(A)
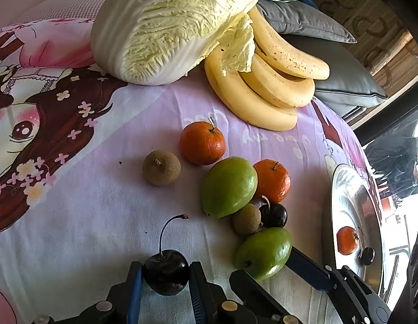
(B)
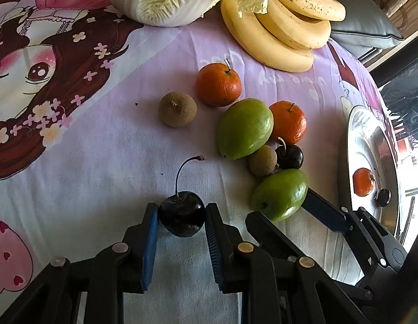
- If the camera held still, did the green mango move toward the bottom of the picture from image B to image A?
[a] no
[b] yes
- b
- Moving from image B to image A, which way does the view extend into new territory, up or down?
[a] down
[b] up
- b
